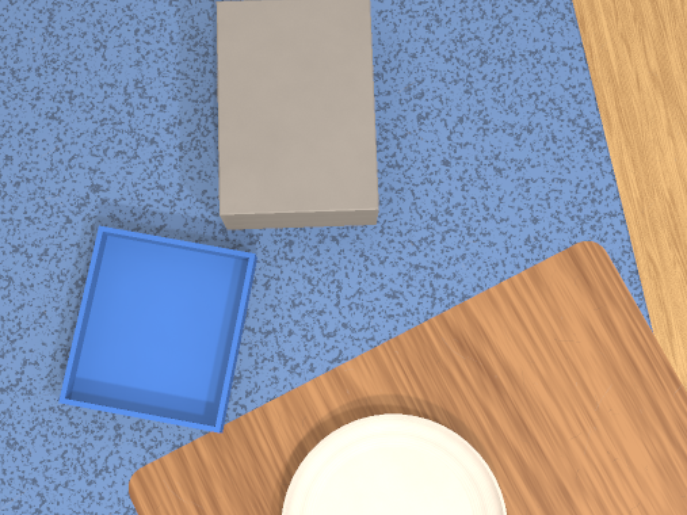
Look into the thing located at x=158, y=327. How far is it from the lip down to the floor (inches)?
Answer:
0.5 in
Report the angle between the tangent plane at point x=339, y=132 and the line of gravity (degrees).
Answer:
90 degrees
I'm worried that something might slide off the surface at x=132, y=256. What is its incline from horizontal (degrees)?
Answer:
0 degrees
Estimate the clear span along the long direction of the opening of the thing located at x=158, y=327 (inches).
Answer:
4.3 in
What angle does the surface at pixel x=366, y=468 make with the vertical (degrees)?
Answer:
90 degrees
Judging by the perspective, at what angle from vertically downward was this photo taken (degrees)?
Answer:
11 degrees
